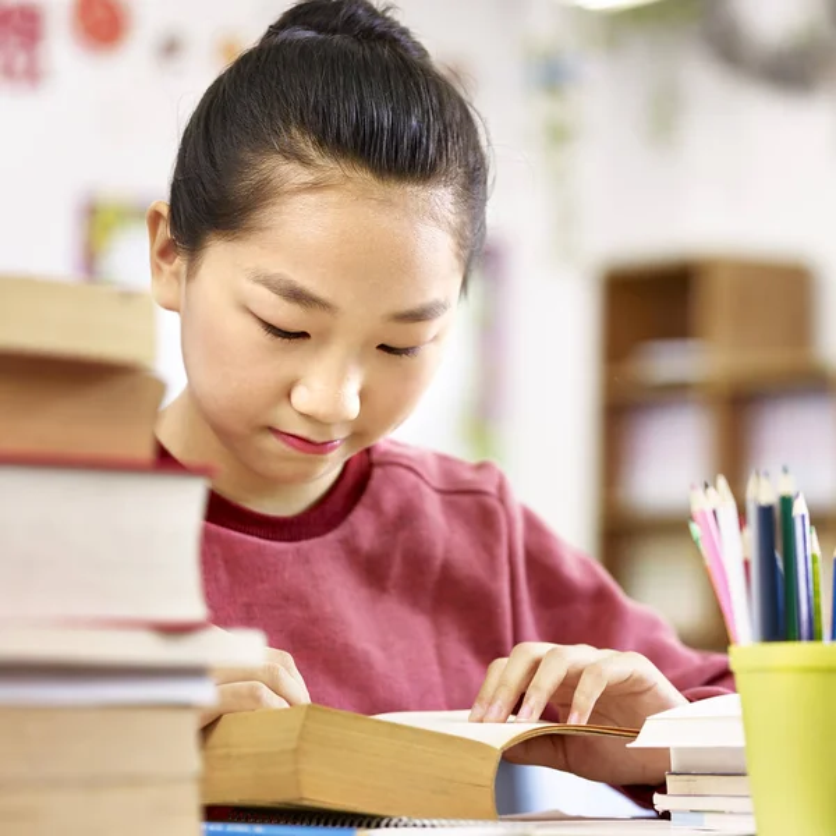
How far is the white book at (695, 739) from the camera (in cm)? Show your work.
Opposite edges: (628, 745), (745, 745)
Actual size parallel to the image plane ≈ 4.7 cm
Size in the image = 745 − 628 = 117 px
Focal length ≈ 3270 px
Distance = focal length × actual size ÷ size in the image = 3270 × 4.7 ÷ 117 = 131.4 cm
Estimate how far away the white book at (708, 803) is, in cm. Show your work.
Opposite edges: (654, 803), (753, 806)
Actual size parallel to the image plane ≈ 4.0 cm
Size in the image = √((753 − 654)² + (806 − 803)²) = 99 px
Distance = focal length × actual size ÷ size in the image = 3270 × 4.0 ÷ 99 = 132.1 cm
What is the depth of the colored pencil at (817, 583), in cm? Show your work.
Opposite edges: (814, 527), (817, 640)
Actual size parallel to the image plane ≈ 4.2 cm
Size in the image = √((817 − 814)² + (640 − 527)²) = 113 px
Distance = focal length × actual size ÷ size in the image = 3270 × 4.2 ÷ 113 = 121.5 cm
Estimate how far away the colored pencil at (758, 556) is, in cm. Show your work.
Opposite edges: (759, 473), (764, 640)
Actual size parallel to the image plane ≈ 6.1 cm
Size in the image = √((764 − 759)² + (640 − 473)²) = 167 px
Distance = focal length × actual size ÷ size in the image = 3270 × 6.1 ÷ 167 = 119.4 cm
